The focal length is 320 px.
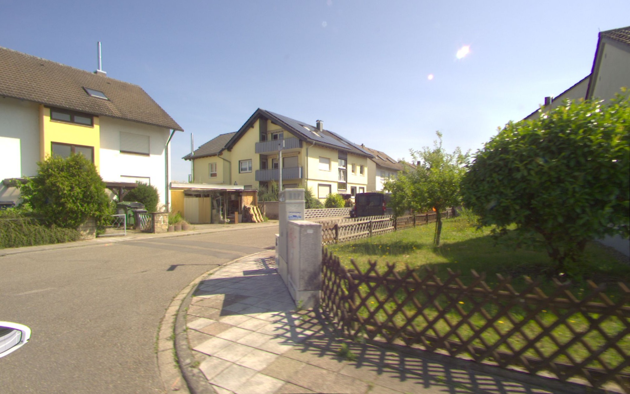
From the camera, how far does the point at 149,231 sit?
16065mm

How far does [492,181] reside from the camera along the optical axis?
494 centimetres

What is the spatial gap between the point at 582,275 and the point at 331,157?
99.8 feet

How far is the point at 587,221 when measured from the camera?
395 cm

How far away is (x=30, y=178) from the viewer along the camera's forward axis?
15432 mm

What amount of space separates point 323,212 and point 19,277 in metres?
23.0

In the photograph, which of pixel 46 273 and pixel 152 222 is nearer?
pixel 46 273

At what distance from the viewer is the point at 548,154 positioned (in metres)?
4.39

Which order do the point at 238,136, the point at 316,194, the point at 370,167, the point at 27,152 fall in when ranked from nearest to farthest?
the point at 27,152, the point at 316,194, the point at 238,136, the point at 370,167

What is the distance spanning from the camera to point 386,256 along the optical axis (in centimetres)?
739

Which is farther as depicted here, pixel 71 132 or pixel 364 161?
pixel 364 161

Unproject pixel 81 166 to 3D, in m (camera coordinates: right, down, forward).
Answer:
(-9.55, -1.42, 13.12)

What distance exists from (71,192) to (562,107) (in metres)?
15.4

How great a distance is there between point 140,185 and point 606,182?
22.8 meters

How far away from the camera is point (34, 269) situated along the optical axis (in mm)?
7343

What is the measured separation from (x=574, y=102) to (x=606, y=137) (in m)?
1.14

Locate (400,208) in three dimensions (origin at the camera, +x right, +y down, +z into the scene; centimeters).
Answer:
(227, 14, 864)

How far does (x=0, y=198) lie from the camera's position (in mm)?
16448

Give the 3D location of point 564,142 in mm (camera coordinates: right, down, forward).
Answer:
(3336, -778, 4306)

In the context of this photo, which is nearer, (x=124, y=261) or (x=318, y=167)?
(x=124, y=261)

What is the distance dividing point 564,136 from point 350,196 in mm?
33011

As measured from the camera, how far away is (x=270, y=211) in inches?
1096

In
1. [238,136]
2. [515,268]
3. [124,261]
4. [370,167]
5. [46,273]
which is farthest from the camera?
[370,167]
